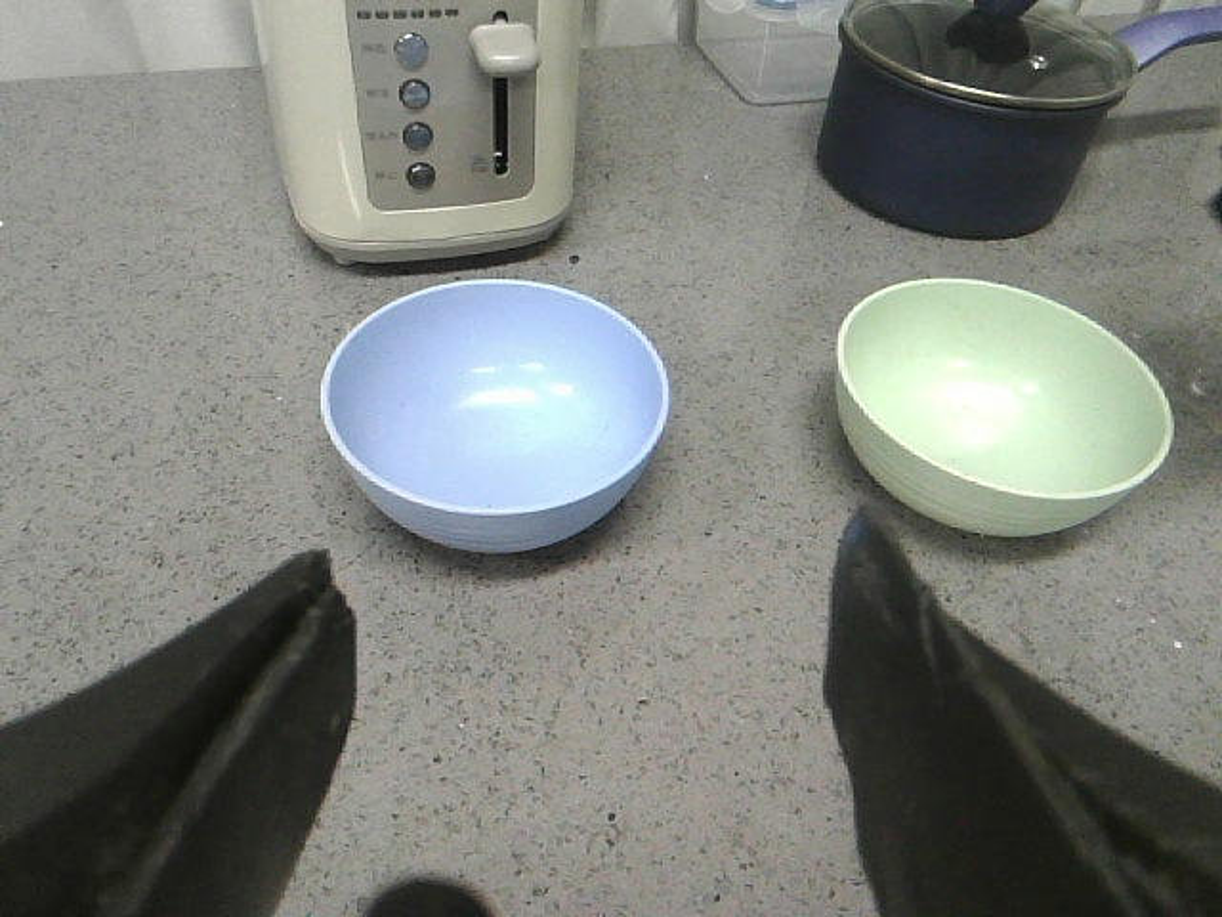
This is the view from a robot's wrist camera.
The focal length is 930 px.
3D distance between the blue bowl at pixel <493, 409> and the green bowl at pixel <1007, 419> = 23.5 centimetres.
width of the blue bowl at pixel <493, 409> = 12.6 centimetres.
